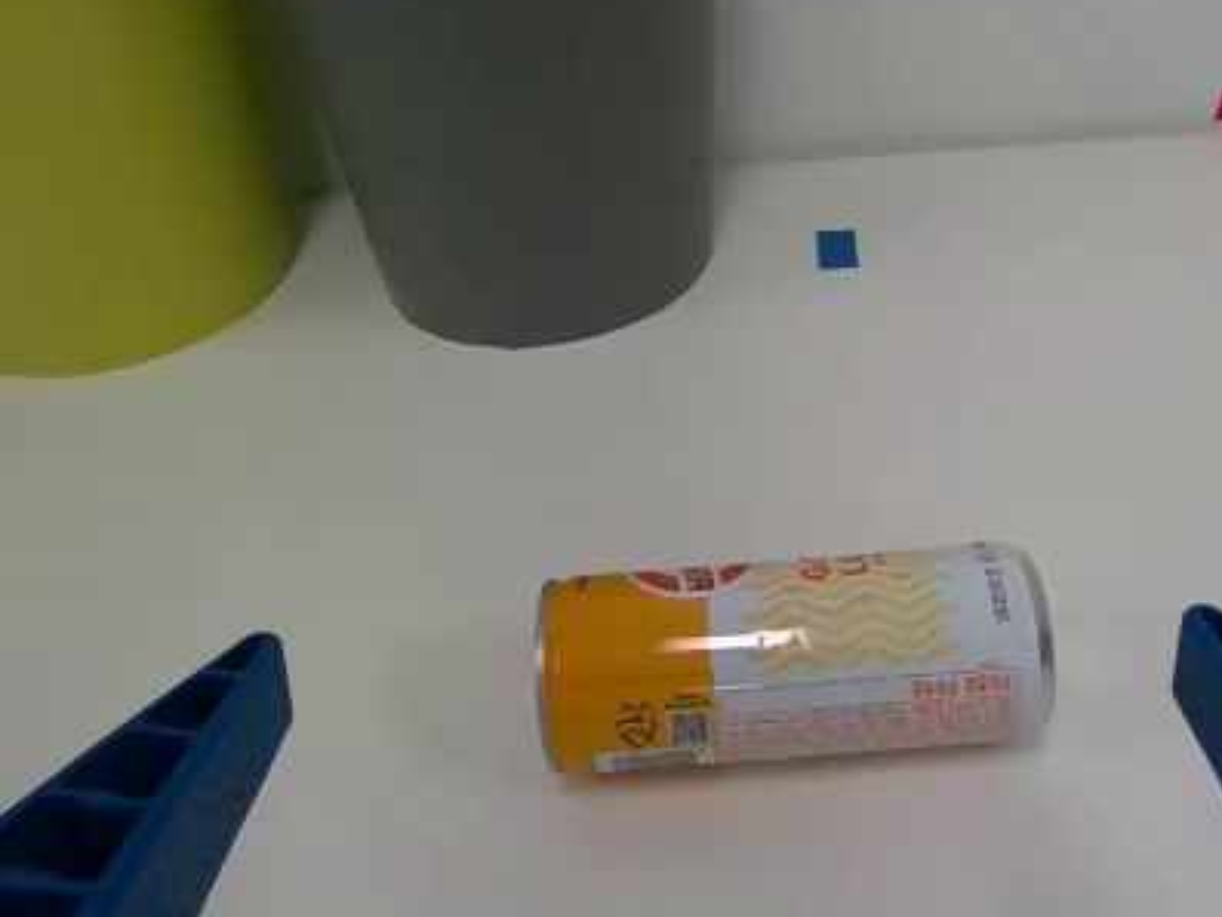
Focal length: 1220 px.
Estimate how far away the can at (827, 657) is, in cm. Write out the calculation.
Real size ≈ 13.2 cm
Edges: (539, 681), (1052, 639)
Apparent size = sqrt((1052 - 539)^2 + (681 - 639)^2) = 515 px
Distance = focal length * real size / apparent size = 1220 * 13.2 / 515 = 31.3 cm
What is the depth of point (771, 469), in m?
0.444
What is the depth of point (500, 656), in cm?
37.5
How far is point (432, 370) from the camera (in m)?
0.516
